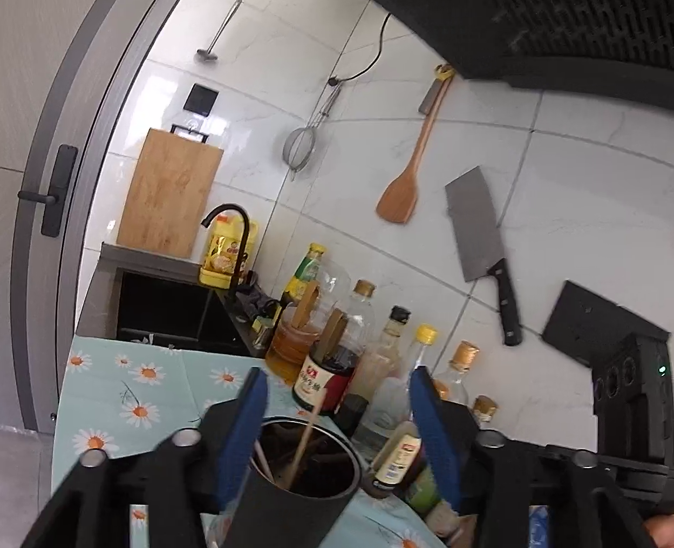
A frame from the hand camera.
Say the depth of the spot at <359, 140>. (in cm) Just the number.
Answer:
80.6
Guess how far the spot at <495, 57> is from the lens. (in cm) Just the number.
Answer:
43.4
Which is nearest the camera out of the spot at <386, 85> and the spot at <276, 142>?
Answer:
spot at <386, 85>
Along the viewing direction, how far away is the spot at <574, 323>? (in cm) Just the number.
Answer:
34.6
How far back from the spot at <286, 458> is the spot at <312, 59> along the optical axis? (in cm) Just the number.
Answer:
69.8
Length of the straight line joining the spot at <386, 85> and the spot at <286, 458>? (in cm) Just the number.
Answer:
85.4
